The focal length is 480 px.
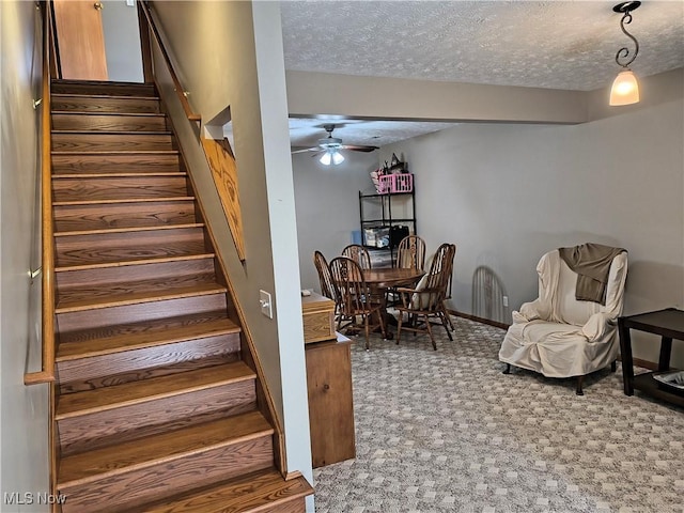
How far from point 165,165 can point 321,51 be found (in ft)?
5.06

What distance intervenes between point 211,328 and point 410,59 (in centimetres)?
197

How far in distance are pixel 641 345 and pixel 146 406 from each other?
3.80 metres

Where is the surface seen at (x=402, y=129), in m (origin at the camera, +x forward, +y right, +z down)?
(5.77, 0.72, -1.52)

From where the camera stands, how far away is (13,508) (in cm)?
118

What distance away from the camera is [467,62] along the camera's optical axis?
10.0ft

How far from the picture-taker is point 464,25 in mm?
2414

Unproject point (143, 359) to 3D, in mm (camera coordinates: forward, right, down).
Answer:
(2367, -973, 506)

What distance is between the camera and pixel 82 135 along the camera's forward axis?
3629mm

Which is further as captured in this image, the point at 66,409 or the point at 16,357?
the point at 66,409

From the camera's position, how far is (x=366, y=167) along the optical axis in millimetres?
7504

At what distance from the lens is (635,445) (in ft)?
8.95

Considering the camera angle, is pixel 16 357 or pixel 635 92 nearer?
pixel 16 357

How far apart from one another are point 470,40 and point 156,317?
2.28 meters

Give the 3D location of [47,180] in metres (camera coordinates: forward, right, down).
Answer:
(2.13, -1.30, -0.34)

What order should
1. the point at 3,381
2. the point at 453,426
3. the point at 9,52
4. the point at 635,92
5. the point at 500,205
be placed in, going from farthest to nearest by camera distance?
the point at 500,205
the point at 453,426
the point at 635,92
the point at 9,52
the point at 3,381

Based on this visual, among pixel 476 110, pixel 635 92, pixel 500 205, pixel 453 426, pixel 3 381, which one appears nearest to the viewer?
pixel 3 381

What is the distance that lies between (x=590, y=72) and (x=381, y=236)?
3773mm

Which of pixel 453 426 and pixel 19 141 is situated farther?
pixel 453 426

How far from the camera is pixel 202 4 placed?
2588mm

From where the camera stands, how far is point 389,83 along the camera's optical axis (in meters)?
3.36

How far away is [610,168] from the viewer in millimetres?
4059

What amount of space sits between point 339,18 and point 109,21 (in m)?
4.71
